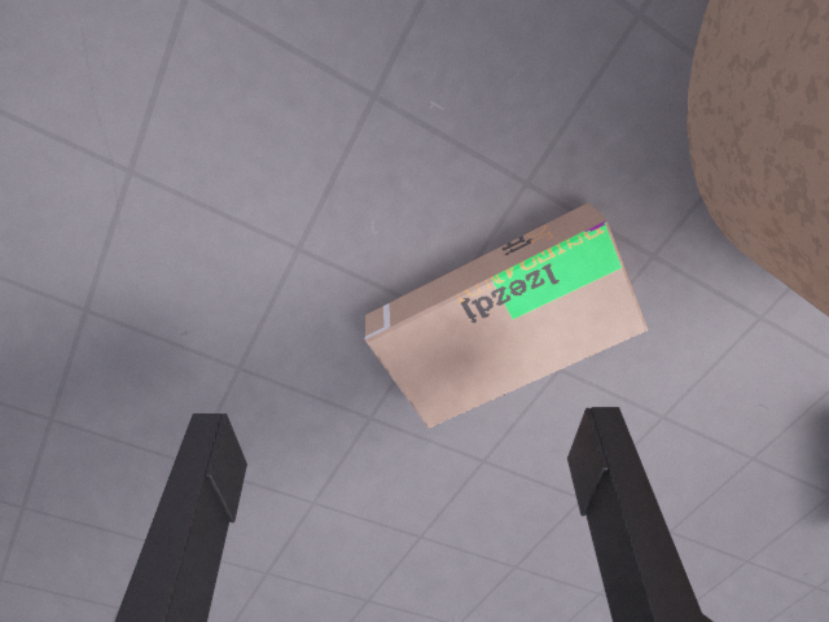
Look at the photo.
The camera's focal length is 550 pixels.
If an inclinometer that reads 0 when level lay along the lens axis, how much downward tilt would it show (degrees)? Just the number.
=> 59
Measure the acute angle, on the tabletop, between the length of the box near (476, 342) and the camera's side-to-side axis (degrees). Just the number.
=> 28
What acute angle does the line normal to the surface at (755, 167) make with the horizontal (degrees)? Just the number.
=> 0
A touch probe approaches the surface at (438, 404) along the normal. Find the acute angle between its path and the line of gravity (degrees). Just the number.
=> 0
